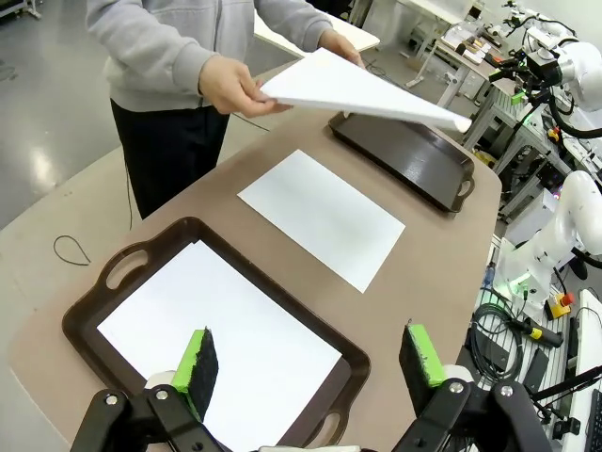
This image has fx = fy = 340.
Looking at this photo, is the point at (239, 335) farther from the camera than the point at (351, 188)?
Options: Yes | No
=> No
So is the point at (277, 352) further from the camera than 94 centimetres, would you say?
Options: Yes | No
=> No
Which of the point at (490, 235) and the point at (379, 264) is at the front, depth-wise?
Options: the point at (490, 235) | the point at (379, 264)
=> the point at (379, 264)
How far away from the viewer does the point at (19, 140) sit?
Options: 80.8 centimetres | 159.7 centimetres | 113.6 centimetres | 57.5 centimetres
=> 159.7 centimetres
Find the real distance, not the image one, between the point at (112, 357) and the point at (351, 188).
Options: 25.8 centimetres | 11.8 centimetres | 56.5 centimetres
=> 56.5 centimetres
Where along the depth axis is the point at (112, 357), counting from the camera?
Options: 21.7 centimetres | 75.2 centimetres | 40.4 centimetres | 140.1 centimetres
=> 40.4 centimetres
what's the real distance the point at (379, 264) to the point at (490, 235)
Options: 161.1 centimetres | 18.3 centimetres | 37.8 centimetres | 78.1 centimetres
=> 37.8 centimetres
